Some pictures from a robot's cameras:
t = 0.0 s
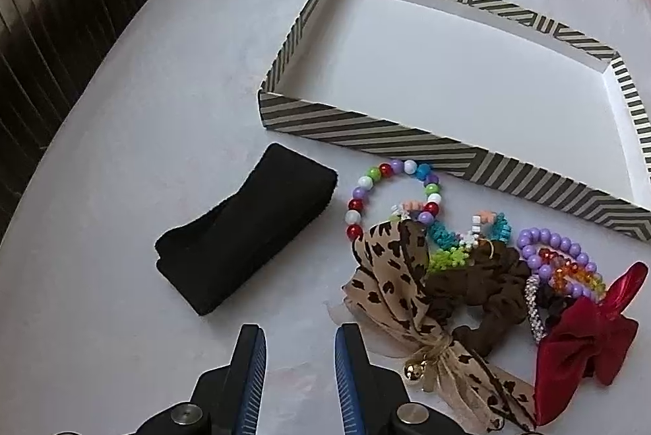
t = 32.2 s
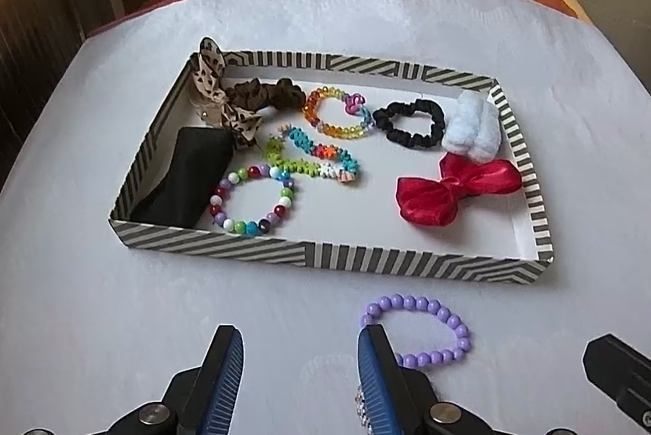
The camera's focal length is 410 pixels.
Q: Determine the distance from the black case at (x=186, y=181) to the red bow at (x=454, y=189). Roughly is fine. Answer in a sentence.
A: In the real scene, the black case at (x=186, y=181) and the red bow at (x=454, y=189) are separated by 8 inches, point to point.
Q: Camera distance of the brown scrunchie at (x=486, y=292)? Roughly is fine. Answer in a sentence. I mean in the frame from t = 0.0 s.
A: Along the camera's viewing axis, the brown scrunchie at (x=486, y=292) is 8 inches out.
